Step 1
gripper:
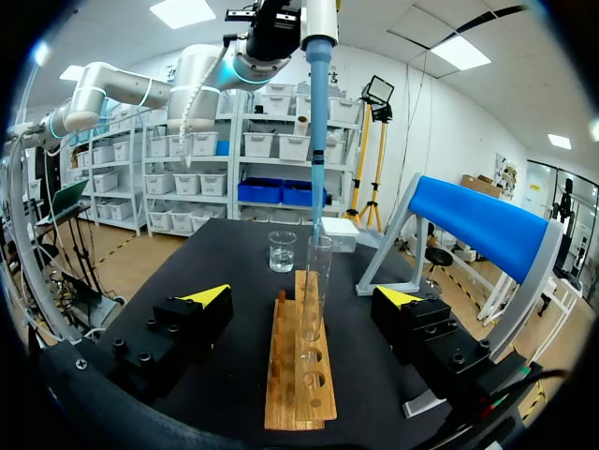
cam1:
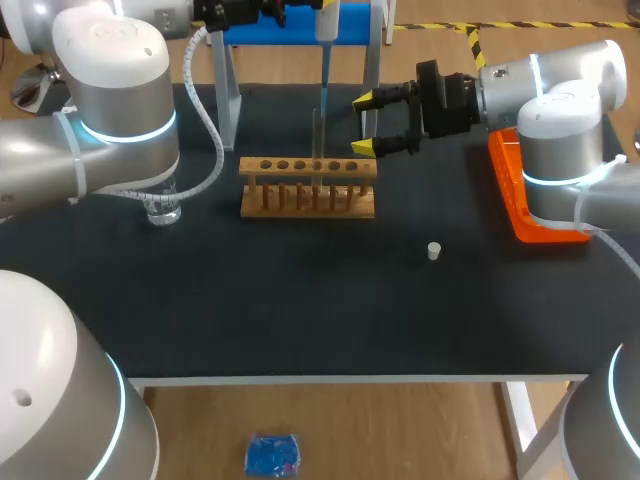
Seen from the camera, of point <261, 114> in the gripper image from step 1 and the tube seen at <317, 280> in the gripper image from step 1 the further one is point <261, 114> in the gripper image from step 1.
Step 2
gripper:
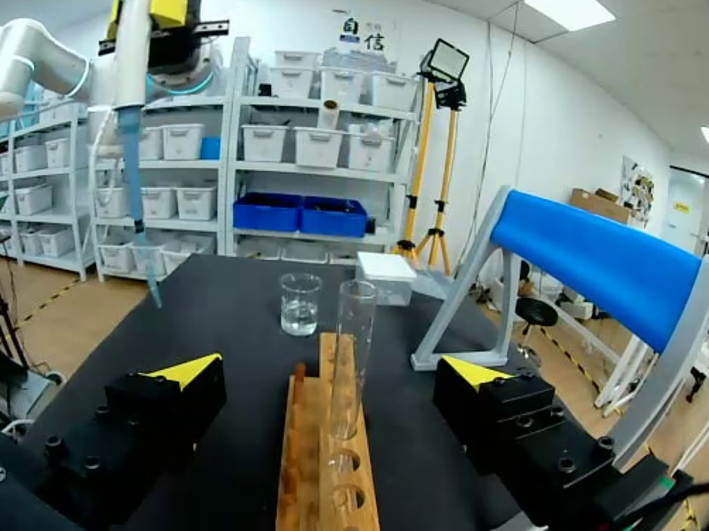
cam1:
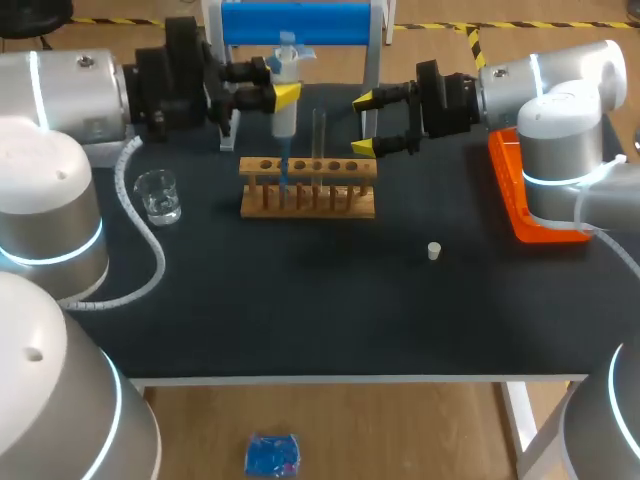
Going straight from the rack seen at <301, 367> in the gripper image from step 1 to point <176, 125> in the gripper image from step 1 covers 40.6 cm.
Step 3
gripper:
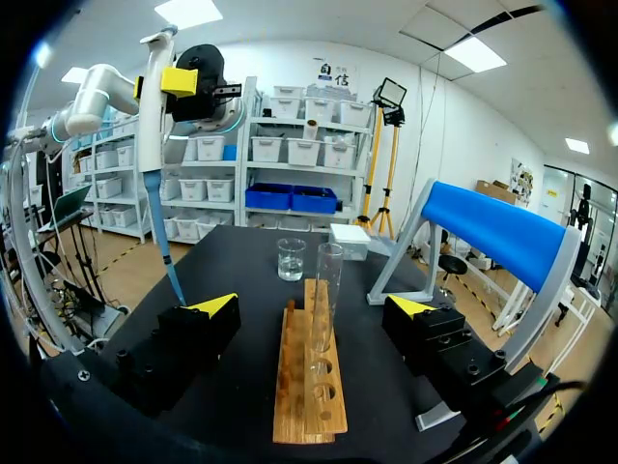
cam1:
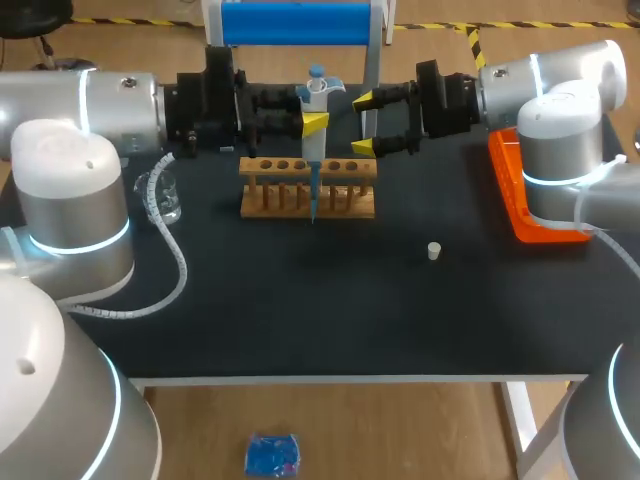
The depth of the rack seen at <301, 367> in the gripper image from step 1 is 15.5 cm.
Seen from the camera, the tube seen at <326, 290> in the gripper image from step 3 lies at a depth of 16.4 cm.
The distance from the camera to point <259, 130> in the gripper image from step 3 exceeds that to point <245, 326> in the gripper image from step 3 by 171.2 cm.
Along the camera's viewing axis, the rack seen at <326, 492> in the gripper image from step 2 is 14.8 cm out.
